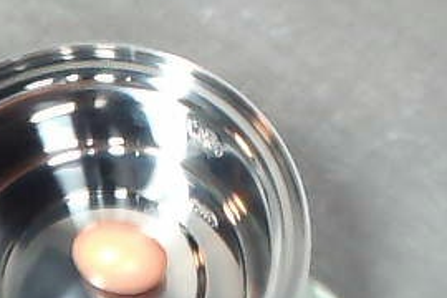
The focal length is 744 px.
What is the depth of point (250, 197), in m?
0.40
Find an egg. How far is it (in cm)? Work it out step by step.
Pixel: (119, 259)
Edge pixels: (73, 259), (166, 259)
Size in the image = 166 − 73 = 93 px
Actual size ≈ 5.5 cm
Depth = focal length × actual size ÷ size in the image = 744 × 5.5 ÷ 93 = 44.0 cm
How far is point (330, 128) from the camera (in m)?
0.56
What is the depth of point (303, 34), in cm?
59.1
